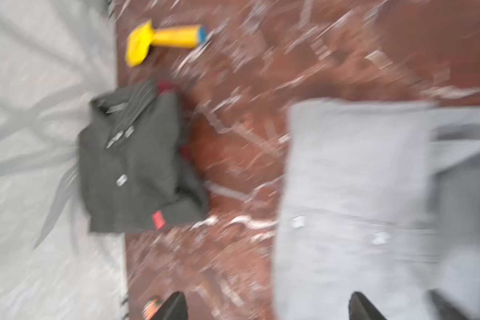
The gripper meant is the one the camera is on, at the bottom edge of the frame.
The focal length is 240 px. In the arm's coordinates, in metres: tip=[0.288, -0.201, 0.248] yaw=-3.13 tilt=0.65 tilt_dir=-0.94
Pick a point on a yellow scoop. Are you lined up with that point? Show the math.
Yellow scoop: pixel (188, 36)
Where the gripper would land if lowered straight down: (333, 228)
Offset right in the picture: about -0.238 m
Offset up in the picture: about 0.281 m
Picture right, in the arm's axes = (cos(yaw), sin(yaw)) = (cos(-3.13), sin(-3.13)) = (-1.000, -0.012)
Picture up, in the arm's axes = (-sin(yaw), cos(yaw)) = (0.012, -1.000)
Move = offset right * picture right + offset up * picture up = -0.238 * (-1.000, -0.012) + 0.281 * (0.012, -1.000) = (0.241, -0.278) m
Goal = tip + move = (0.288, -0.201) + (0.241, -0.278) = (0.529, -0.479) m
Length of the move = sqrt(0.241^2 + (-0.278)^2) = 0.368 m
Lined up (within 0.02 m)? 0.368 >= 0.02, so no
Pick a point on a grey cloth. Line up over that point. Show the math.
Grey cloth: pixel (143, 191)
Where the gripper would land if lowered straight down: (333, 228)
Offset right in the picture: about -0.299 m
Offset up in the picture: about 0.036 m
Picture right, in the arm's axes = (cos(yaw), sin(yaw)) = (cos(-3.13), sin(-3.13)) = (-1.000, -0.012)
Picture up, in the arm's axes = (-sin(yaw), cos(yaw)) = (0.012, -1.000)
Move = offset right * picture right + offset up * picture up = -0.299 * (-1.000, -0.012) + 0.036 * (0.012, -1.000) = (0.299, -0.032) m
Goal = tip + move = (0.288, -0.201) + (0.299, -0.032) = (0.587, -0.233) m
Length of the move = sqrt(0.299^2 + (-0.032)^2) = 0.301 m
Already lined up (within 0.02 m)? 0.301 >= 0.02, so no
